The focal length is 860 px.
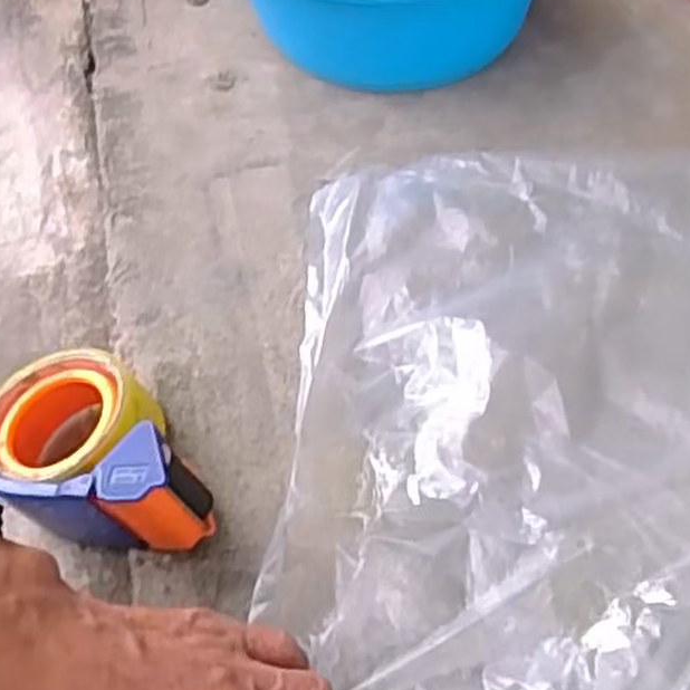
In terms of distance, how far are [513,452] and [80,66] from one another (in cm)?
52.4

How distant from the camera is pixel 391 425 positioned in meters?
0.518

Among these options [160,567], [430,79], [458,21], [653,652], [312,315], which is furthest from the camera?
[430,79]

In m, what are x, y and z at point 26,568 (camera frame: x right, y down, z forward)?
(-0.122, 0.085, 0.365)

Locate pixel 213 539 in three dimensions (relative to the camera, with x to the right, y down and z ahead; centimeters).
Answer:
(-7.0, 10.4, 49.9)

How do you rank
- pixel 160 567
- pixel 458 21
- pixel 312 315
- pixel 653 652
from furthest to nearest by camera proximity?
pixel 458 21
pixel 312 315
pixel 160 567
pixel 653 652

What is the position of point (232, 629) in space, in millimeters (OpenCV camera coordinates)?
(-47, 122, 404)

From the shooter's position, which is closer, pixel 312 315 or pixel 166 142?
pixel 312 315

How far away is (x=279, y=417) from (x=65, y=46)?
0.442 meters

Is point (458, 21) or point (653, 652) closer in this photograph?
point (653, 652)

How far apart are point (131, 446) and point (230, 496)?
0.078 meters

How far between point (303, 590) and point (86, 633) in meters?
0.130

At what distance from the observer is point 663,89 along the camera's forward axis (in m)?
0.679

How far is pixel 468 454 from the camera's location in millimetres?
493

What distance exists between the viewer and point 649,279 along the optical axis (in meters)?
0.572

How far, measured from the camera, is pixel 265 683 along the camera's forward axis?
388 mm

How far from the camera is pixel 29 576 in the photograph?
36.4 centimetres

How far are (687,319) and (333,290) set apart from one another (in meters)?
0.234

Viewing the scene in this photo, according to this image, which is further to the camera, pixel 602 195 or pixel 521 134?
pixel 521 134

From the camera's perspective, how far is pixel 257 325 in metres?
0.583

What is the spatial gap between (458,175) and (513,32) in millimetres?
179

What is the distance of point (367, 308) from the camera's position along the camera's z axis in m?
0.575

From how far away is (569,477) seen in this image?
495 millimetres
